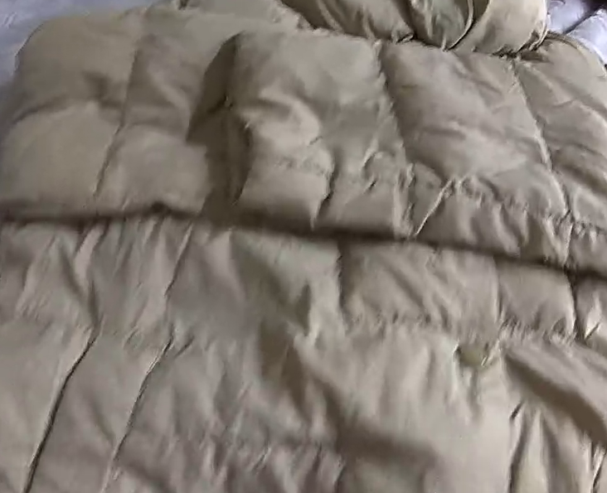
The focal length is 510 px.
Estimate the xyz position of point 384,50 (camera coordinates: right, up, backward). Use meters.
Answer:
(0.058, 0.132, -0.323)

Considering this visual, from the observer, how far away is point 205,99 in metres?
0.306

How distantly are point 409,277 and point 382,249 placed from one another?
0.021m

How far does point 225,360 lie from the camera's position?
0.232 metres

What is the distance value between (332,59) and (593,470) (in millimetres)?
276

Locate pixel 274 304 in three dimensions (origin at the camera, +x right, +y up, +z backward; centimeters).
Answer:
(-1.4, -2.8, -24.8)

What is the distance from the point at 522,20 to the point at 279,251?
0.285 meters

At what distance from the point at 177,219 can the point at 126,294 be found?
0.157 ft

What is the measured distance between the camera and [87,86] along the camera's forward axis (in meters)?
0.303

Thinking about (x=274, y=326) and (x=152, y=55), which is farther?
(x=152, y=55)

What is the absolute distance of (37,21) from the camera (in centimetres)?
39.4

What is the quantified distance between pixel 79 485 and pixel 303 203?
17.7 centimetres

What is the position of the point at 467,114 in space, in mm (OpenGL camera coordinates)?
(101, 83, -297)

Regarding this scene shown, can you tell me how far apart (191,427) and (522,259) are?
20.4cm

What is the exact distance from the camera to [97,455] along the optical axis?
20.1 cm

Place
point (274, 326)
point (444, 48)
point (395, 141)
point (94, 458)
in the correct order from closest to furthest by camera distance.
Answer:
1. point (94, 458)
2. point (274, 326)
3. point (395, 141)
4. point (444, 48)

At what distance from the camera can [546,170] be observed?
0.949 feet

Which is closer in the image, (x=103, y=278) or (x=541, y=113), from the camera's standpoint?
(x=103, y=278)

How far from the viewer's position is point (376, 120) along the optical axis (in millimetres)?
297

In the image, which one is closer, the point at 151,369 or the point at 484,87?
the point at 151,369

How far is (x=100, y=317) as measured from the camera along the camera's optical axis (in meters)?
0.243

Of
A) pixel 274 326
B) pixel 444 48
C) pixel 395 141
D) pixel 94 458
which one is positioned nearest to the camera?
pixel 94 458

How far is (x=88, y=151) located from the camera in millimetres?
278
